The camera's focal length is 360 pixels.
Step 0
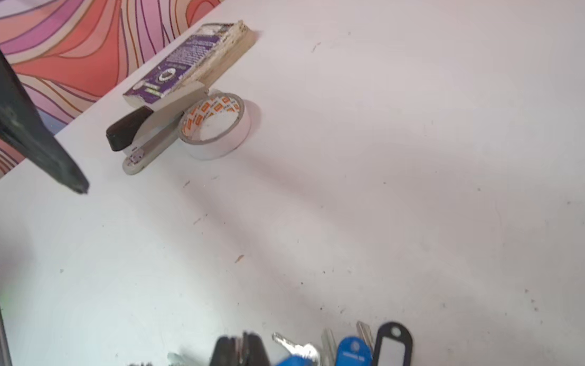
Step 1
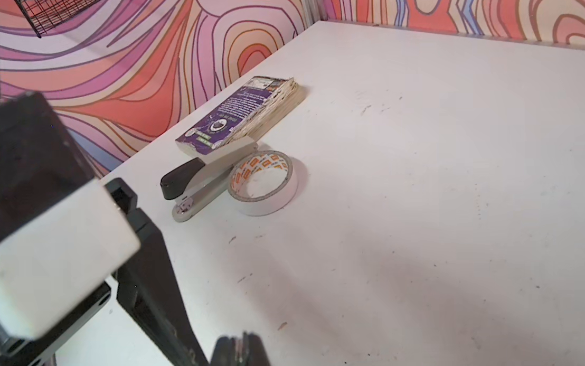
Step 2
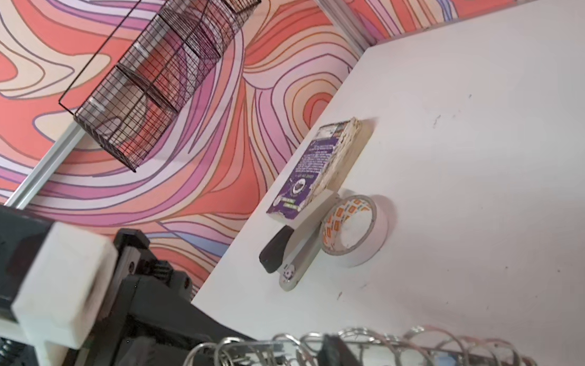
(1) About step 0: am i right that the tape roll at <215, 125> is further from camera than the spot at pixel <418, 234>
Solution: yes
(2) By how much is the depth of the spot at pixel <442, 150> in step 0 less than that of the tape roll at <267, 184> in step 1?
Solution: 11.1 centimetres
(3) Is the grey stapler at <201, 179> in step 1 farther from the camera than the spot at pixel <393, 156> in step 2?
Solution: no
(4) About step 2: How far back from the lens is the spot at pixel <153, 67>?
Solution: 63.5 centimetres
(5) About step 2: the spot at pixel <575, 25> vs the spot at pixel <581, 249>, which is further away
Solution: the spot at pixel <575, 25>
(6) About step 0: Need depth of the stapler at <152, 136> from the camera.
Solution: 43.0 centimetres
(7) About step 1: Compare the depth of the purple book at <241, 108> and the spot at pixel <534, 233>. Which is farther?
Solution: the purple book at <241, 108>
